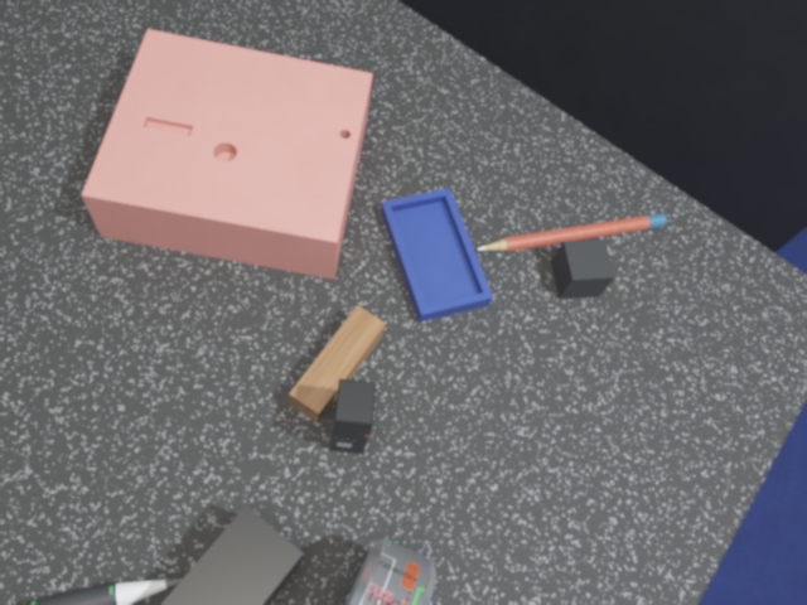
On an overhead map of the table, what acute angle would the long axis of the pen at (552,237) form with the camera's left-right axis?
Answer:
Around 14°
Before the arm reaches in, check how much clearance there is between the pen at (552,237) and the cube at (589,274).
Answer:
Around 0.4 inches
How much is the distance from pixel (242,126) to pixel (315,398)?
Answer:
Around 7.4 inches
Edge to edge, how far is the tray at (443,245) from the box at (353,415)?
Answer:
Around 2.9 inches
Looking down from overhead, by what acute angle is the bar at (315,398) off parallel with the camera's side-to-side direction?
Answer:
Around 57°
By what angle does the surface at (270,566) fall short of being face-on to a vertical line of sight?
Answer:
Around 0°
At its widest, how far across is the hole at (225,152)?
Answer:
Around 0.6 inches
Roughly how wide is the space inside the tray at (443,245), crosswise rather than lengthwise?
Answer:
Around 1.6 inches
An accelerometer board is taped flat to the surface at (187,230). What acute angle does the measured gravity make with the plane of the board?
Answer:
Around 0°
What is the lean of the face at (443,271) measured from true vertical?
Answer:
Around 90°
